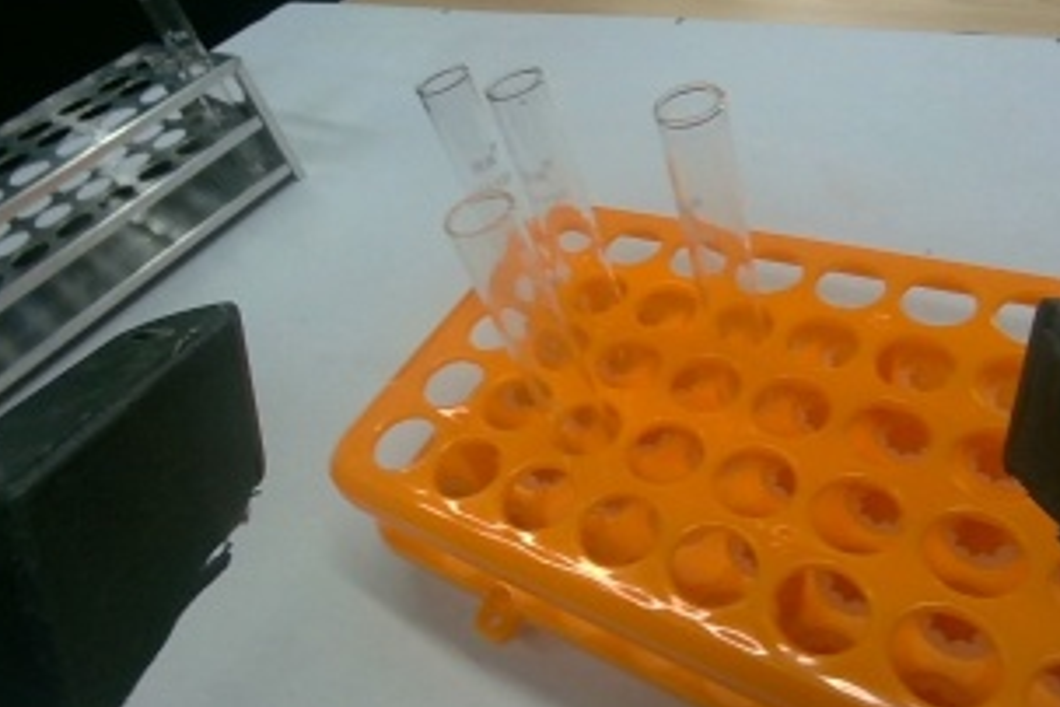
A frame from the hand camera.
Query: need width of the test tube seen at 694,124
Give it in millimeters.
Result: ~15 millimeters
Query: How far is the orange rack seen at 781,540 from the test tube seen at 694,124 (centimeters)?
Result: ~8.8 centimeters
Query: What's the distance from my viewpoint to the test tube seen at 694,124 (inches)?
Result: ~6.1 inches
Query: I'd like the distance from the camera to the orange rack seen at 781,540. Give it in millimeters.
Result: ~159 millimeters
